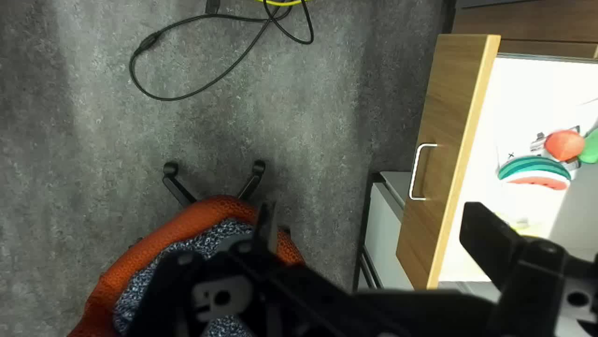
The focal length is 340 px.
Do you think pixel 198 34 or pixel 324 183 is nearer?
pixel 198 34

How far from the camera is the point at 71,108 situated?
131.2cm

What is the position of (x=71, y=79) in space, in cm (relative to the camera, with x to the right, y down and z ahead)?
(-84.7, -33.2, 127.0)

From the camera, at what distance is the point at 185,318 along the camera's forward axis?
8.5 cm

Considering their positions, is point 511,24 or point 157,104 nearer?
point 511,24

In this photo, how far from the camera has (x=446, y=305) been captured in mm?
91

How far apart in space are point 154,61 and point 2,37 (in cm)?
52.1

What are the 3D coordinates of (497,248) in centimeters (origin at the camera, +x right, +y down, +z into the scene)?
(7.5, 3.0, 13.0)

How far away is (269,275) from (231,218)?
85.9 cm

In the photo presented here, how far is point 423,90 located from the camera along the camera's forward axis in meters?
1.338

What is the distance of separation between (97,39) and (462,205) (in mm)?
1292

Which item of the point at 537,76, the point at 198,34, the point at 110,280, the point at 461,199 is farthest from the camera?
the point at 198,34

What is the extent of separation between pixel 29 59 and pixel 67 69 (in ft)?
0.426

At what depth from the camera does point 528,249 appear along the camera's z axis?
0.375ft

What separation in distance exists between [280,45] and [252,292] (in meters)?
1.248

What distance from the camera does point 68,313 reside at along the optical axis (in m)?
1.683

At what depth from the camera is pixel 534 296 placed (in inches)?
3.37

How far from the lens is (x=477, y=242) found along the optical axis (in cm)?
14.4

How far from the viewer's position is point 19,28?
3.937 feet

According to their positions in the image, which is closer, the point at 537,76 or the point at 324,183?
the point at 537,76

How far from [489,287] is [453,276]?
0.219 m

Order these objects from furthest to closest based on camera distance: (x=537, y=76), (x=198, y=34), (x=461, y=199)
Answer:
(x=198, y=34)
(x=461, y=199)
(x=537, y=76)

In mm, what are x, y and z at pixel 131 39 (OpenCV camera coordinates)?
(-602, -462, 1226)
